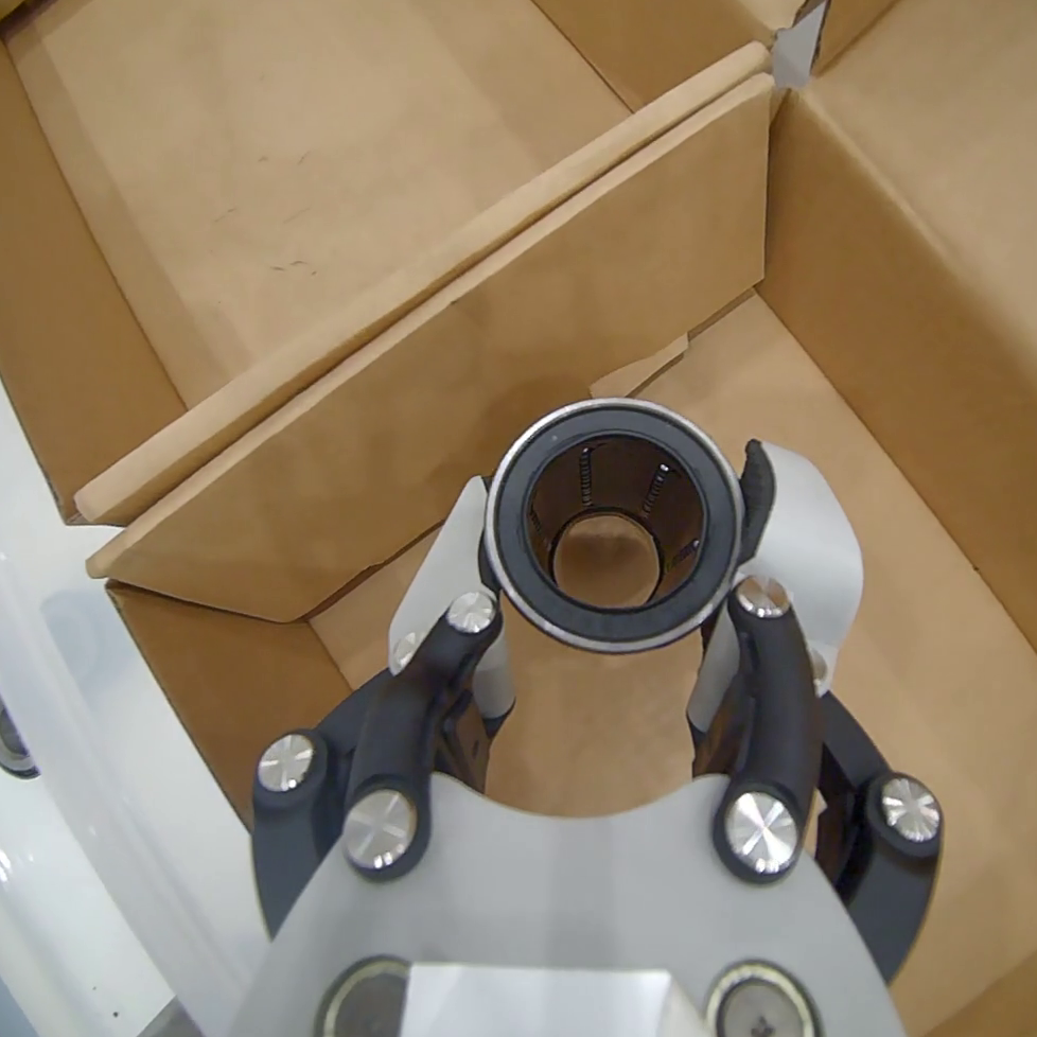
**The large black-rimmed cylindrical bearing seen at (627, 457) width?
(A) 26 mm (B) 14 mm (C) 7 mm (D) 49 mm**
(D) 49 mm

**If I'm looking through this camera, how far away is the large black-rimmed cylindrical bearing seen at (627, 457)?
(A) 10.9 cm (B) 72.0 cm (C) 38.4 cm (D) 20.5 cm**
(A) 10.9 cm

